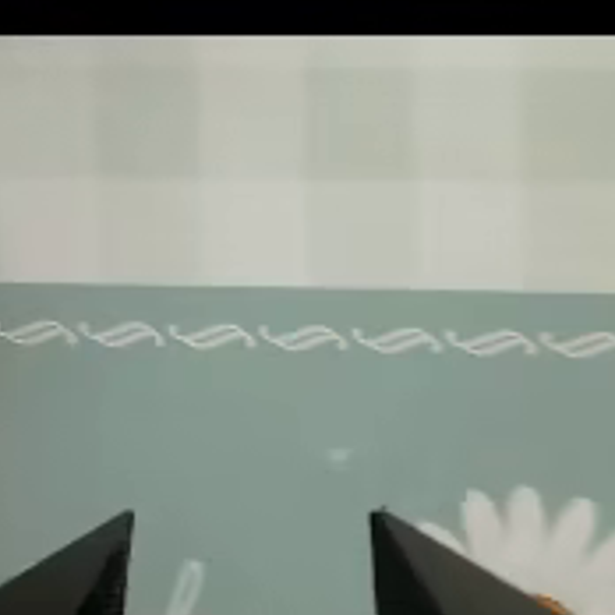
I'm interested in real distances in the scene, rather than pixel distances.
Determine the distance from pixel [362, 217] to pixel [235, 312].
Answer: About 0.061m, straight-line.
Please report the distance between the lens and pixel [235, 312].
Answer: I'd say 0.314m.
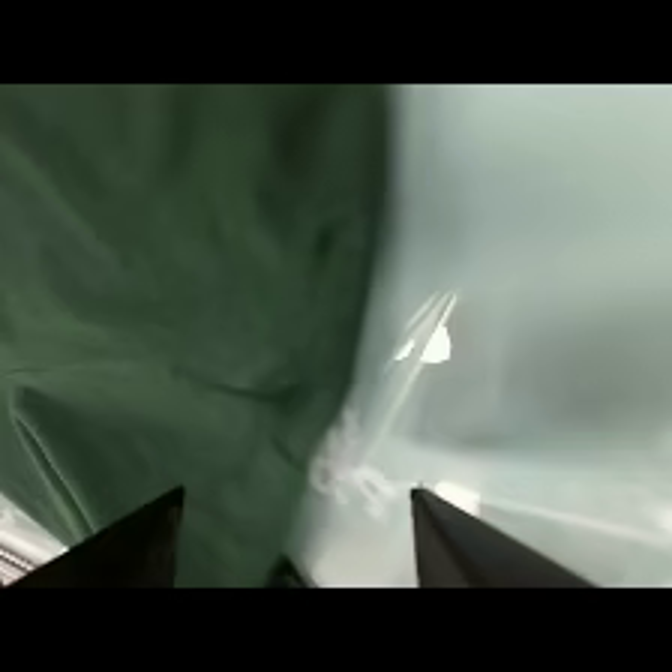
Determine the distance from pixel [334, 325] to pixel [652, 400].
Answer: About 0.071m, straight-line.
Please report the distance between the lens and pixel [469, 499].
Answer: I'd say 0.175m.
